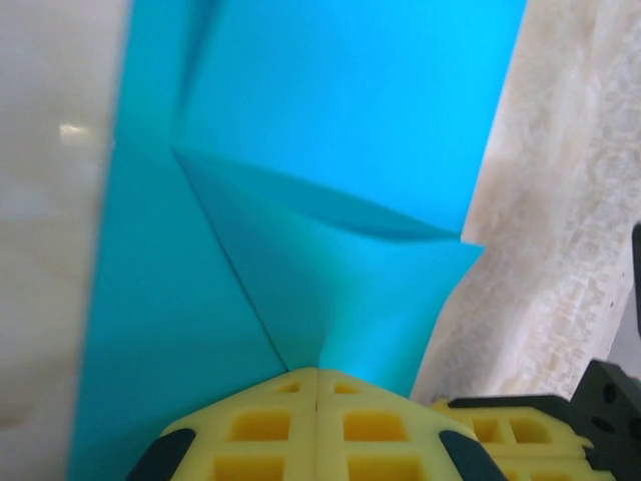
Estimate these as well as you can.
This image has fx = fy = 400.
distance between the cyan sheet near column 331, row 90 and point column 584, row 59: 141 mm
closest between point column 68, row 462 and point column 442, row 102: point column 68, row 462
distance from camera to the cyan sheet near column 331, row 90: 74 mm
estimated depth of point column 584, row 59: 156 mm
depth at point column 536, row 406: 108 mm
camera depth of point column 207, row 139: 60 mm
